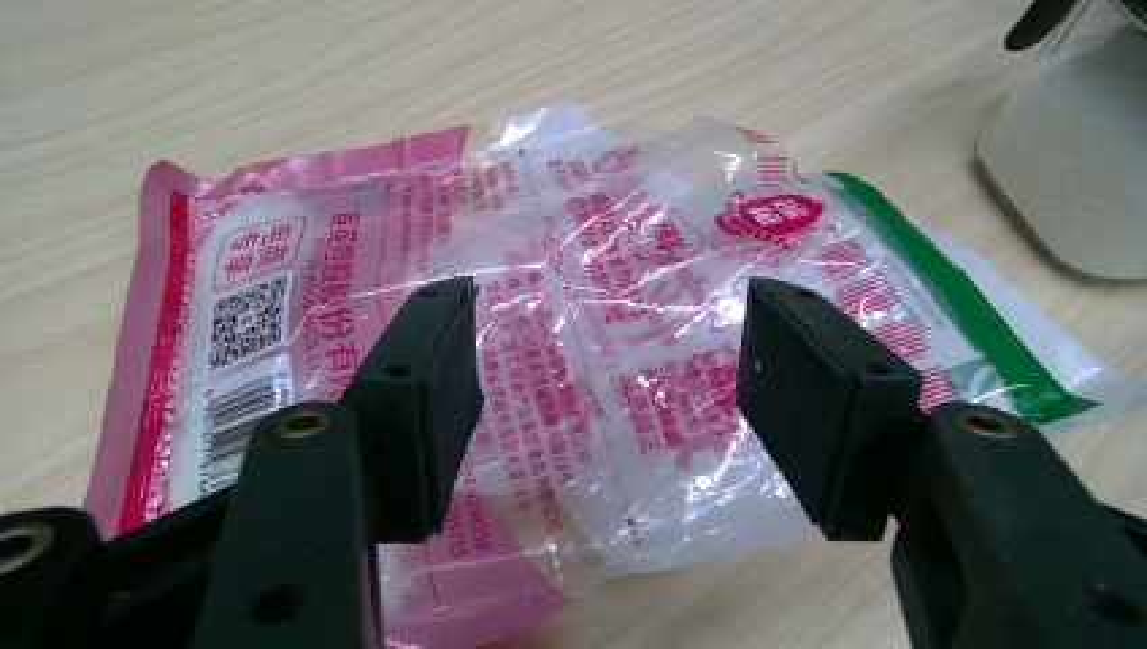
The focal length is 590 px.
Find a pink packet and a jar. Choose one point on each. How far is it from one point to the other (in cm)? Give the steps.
Pink packet: pixel (542, 336), depth ≈ 13.7 cm
Jar: pixel (1083, 150), depth ≈ 17.1 cm
Difference in the image plane ≈ 16.6 cm
Depth difference = 17.1 − 13.7 = 3.4 cm
Total distance = √(difference in the image plane² + depth difference²) = √(16.6² + 3.4²) = 16.9 cm
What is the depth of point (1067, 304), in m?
0.182
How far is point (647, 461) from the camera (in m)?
0.132
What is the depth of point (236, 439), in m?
0.129
